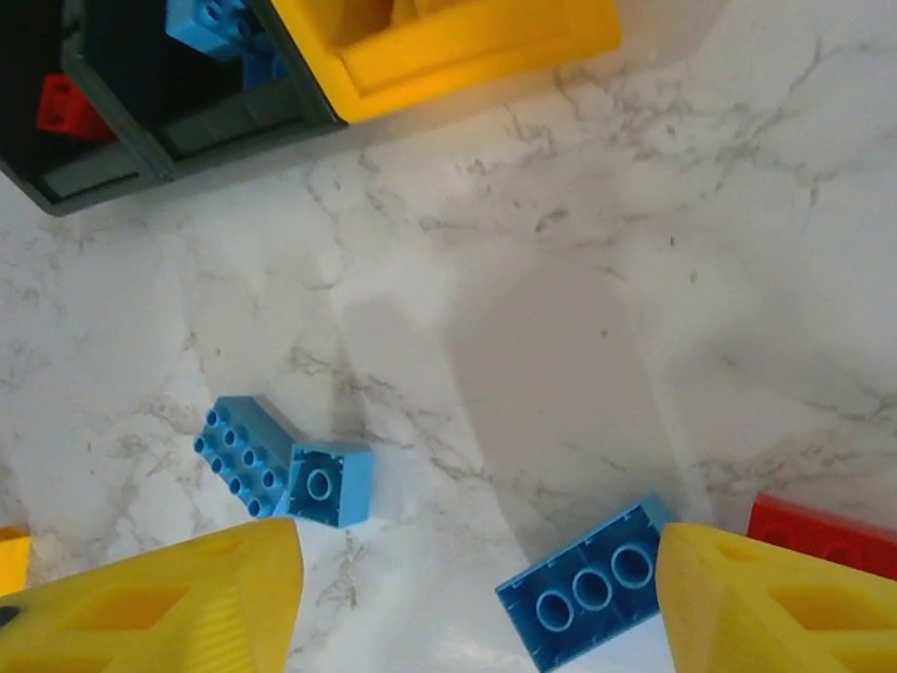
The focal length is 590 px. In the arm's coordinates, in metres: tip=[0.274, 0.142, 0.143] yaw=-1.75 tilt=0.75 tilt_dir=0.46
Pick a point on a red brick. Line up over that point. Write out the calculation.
Red brick: pixel (847, 544)
Spot straight below the gripper: (660, 476)
Error right in the picture ≈ 0.054 m
Error up in the picture ≈ -0.014 m
Picture right, in the arm's axes = (cos(yaw), sin(yaw)) = (cos(-1.75), sin(-1.75)) = (-0.178, -0.984)
Picture up, in the arm's axes = (-sin(yaw), cos(yaw)) = (0.984, -0.178)
Move = error right × picture right + error up × picture up = 0.054 × (-0.178, -0.984) + (-0.014) × (0.984, -0.178) = (-0.023, -0.051) m
New position = tip + move = (0.274, 0.142) + (-0.023, -0.051) = (0.251, 0.091) m
Distance to move = √((-0.023)² + (-0.051)²) = 0.056 m
Lined up before moving (within 0.02 m)? 0.056 ≥ 0.02, so no
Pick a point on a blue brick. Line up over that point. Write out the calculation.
Blue brick: pixel (584, 600)
Spot straight below the gripper: (660, 476)
Error right in the picture ≈ -0.021 m
Error up in the picture ≈ -0.038 m
Picture right, in the arm's axes = (cos(yaw), sin(yaw)) = (cos(-1.75), sin(-1.75)) = (-0.178, -0.984)
Picture up, in the arm's axes = (-sin(yaw), cos(yaw)) = (0.984, -0.178)
Move = error right × picture right + error up × picture up = -0.021 × (-0.178, -0.984) + (-0.038) × (0.984, -0.178) = (-0.034, 0.027) m
New position = tip + move = (0.274, 0.142) + (-0.034, 0.027) = (0.240, 0.169) m
Distance to move = √((-0.034)² + 0.027²) = 0.043 m
Lined up before moving (within 0.02 m)? 0.043 ≥ 0.02, so no
